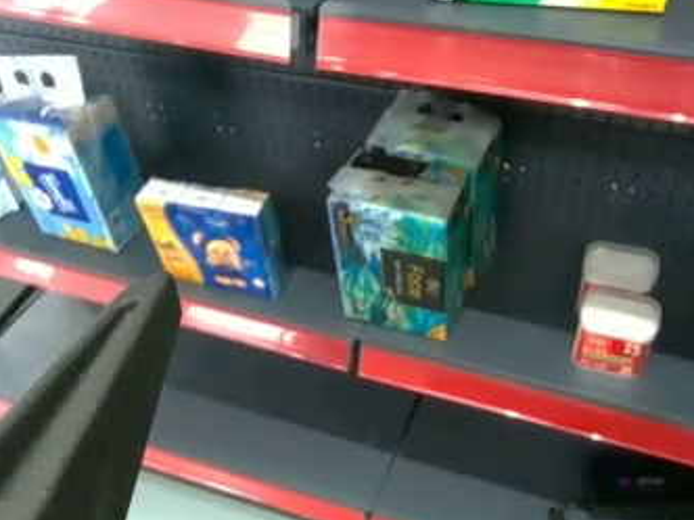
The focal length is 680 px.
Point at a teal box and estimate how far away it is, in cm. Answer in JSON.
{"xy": [70, 161], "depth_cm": 81.4}
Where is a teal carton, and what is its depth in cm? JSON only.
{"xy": [435, 130], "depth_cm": 76.5}
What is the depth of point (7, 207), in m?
0.954
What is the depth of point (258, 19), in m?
0.549
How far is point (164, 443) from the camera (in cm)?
110.0
